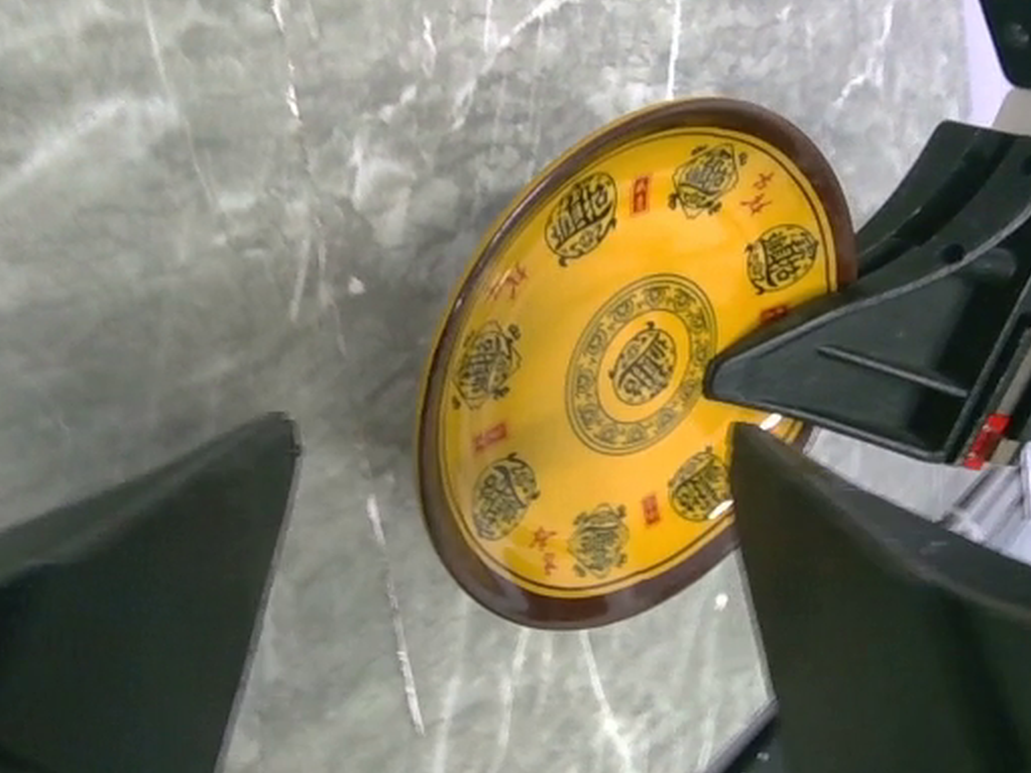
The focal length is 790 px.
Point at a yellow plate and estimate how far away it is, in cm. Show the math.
Location: (574, 443)
Edge pixels: (505, 617), (758, 110)
Size in the image = sqrt((758 - 505)^2 + (617 - 110)^2) = 567 px
Actual size: about 14.6 cm
Depth = focal length * actual size / size in the image = 790 * 14.6 / 567 = 20.3 cm
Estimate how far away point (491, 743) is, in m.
0.280
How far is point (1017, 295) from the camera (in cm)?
22.7
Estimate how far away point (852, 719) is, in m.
0.090
